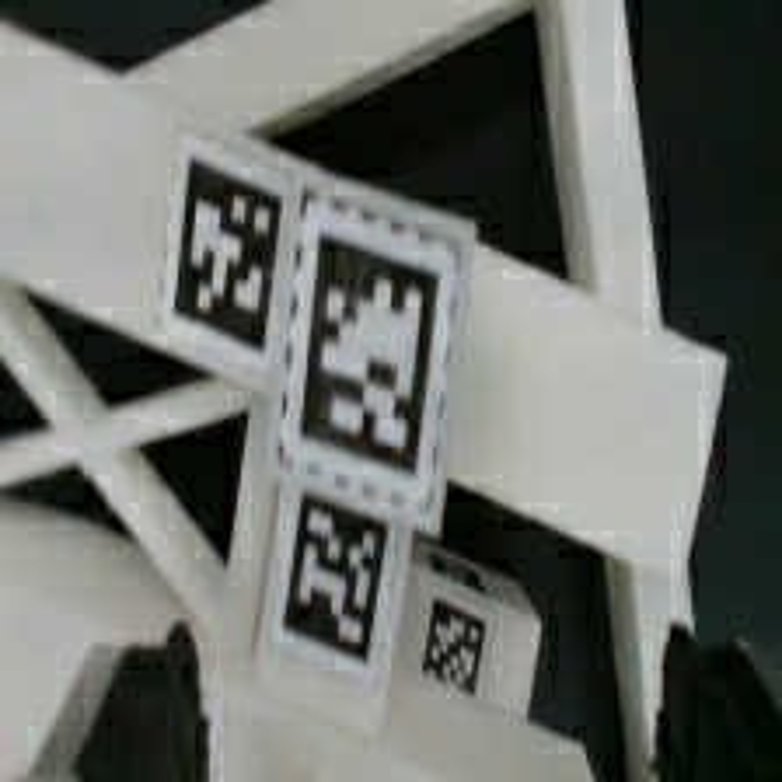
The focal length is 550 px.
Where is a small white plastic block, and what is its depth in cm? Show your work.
Location: (336, 574)
Edges: (267, 601), (395, 621)
Size in the image = sqrt((395 - 267)^2 + (621 - 601)^2) = 130 px
Physical size ≈ 2.9 cm
Distance = focal length * physical size / size in the image = 550 * 2.9 / 130 = 12.3 cm
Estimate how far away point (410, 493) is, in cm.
9.0
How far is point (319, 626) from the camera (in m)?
0.125
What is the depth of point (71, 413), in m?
0.129
